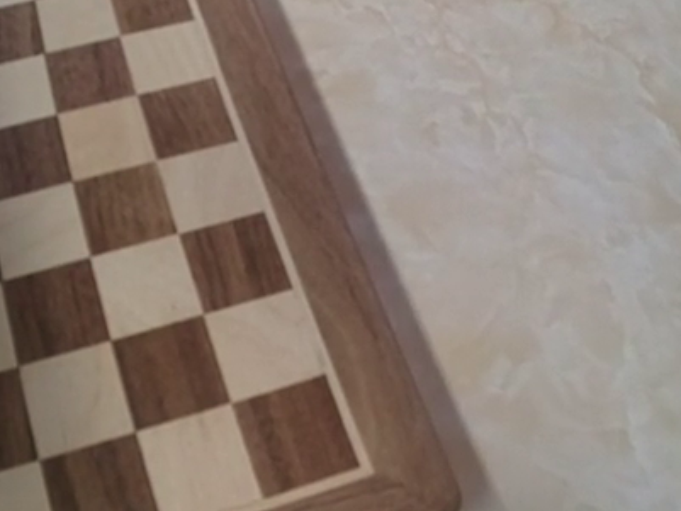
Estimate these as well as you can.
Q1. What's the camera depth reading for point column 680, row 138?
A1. 35.4 centimeters

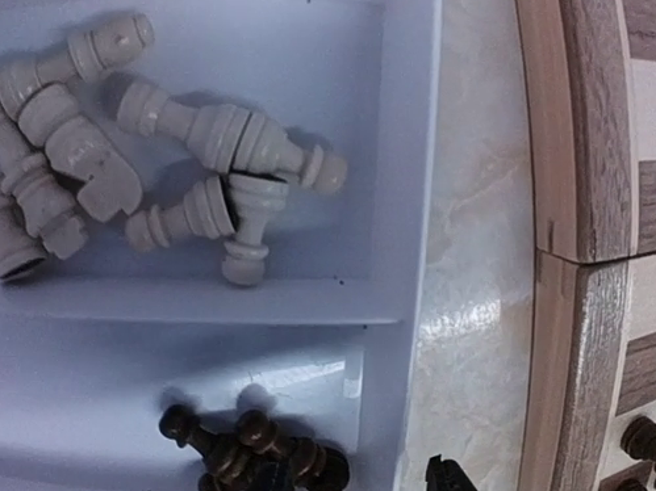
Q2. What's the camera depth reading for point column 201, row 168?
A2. 11.9 centimeters

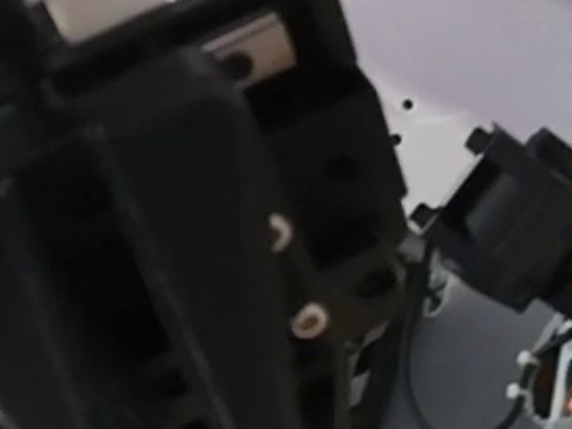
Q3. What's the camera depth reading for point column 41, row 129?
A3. 15.9 centimeters

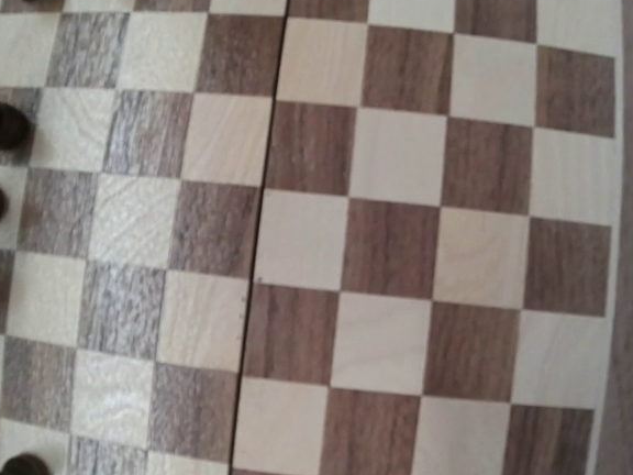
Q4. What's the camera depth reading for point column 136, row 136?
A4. 18.9 centimeters

